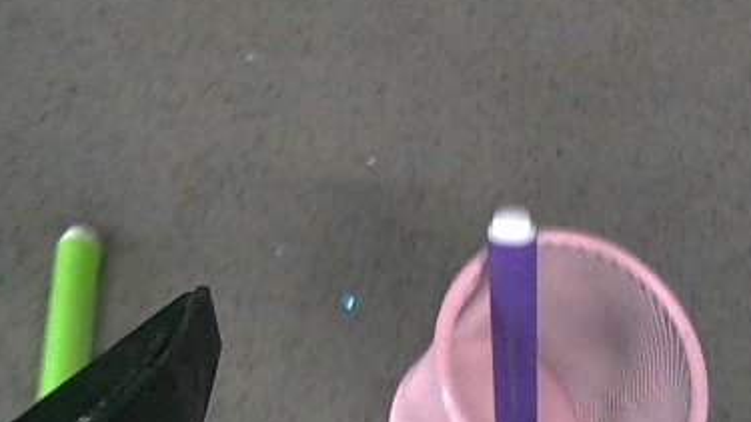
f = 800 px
the cup at (623,387) horizontal offset from tool tip	2.0 in right
fingertip distance (the purple pen at (511,235))	5.5 in
TCP to the cup at (623,387) along tool axis	5.3 in
in-hand camera vertical offset from the tool axis to the cup at (623,387)	5.9 in down
